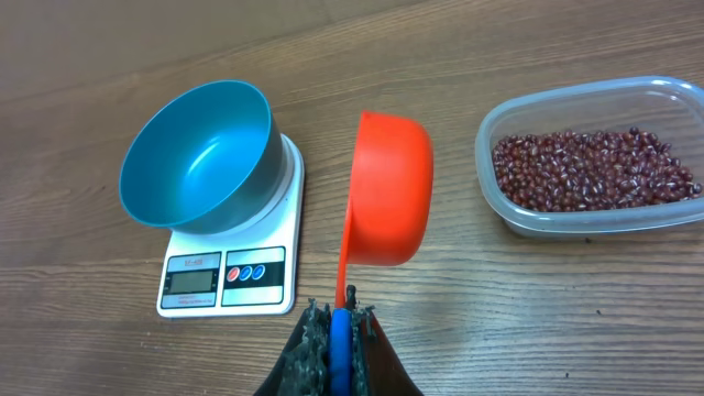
Estimate the distance from the camera to the spot at pixel column 251, row 216. In centimetres, please.
Answer:
About 34.6 cm.
Say which is more distant from the camera: the spot at pixel column 441, row 264 or the spot at pixel column 430, row 168.
Answer:
The spot at pixel column 441, row 264.
What's the z-distance of the spot at pixel column 336, row 101 from the camera? In centimetres, please.
Answer:
About 46.0 cm.
